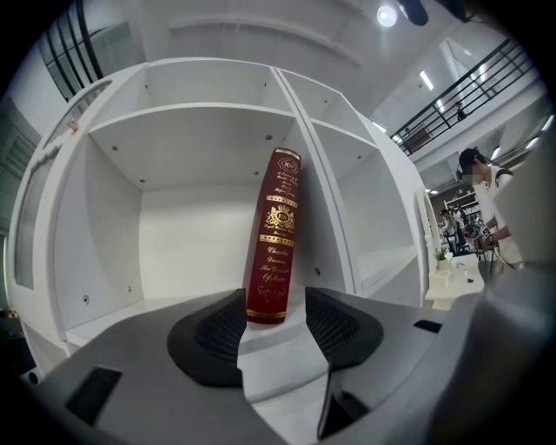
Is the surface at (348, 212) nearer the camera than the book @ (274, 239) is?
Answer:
No.
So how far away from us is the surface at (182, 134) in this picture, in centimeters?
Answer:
17.9 centimeters.
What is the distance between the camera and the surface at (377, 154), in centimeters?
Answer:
31.2 centimeters.
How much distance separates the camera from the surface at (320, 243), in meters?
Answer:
0.192 meters.
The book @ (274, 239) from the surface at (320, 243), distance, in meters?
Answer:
0.085 meters.
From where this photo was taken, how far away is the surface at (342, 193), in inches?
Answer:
18.4 inches.
